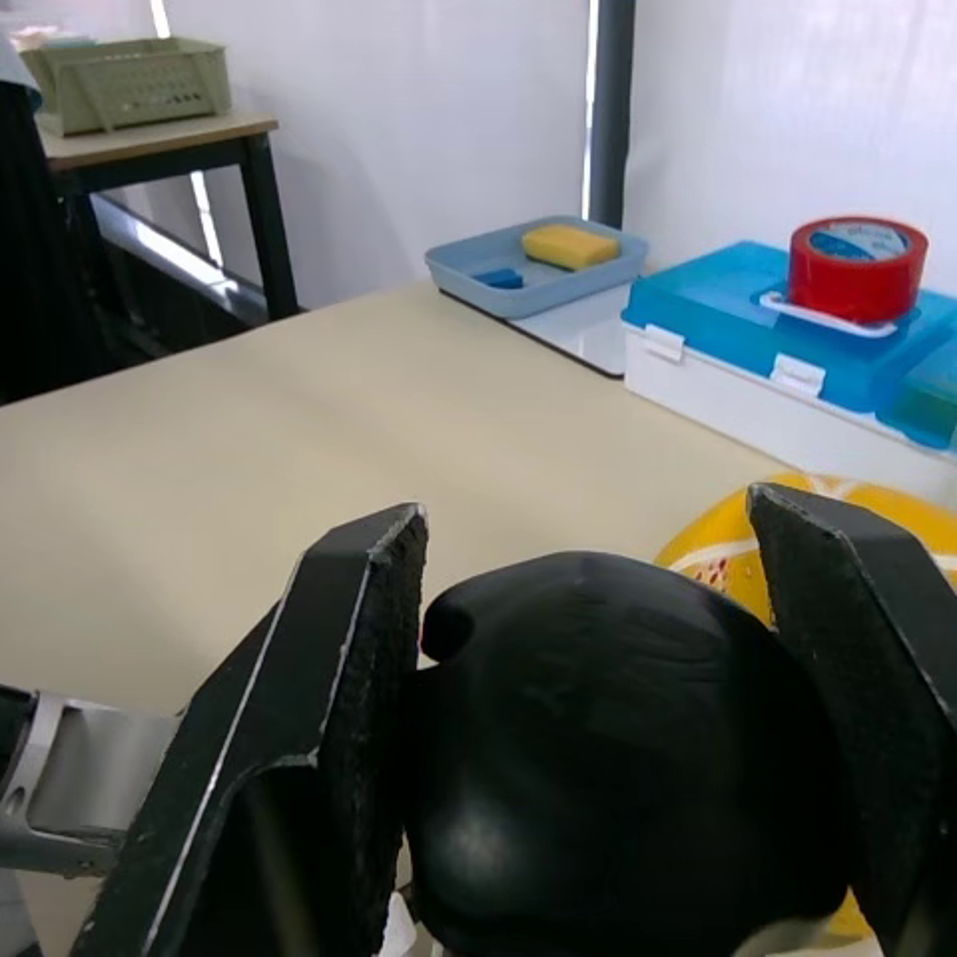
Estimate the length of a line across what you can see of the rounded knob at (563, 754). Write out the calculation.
Actual size ≈ 4.1 cm
Edge pixels: (405, 754), (838, 754)
Apparent size = 838 - 405 = 433 px
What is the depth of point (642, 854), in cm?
6.3
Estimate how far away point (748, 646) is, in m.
0.08
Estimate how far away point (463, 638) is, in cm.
8.0
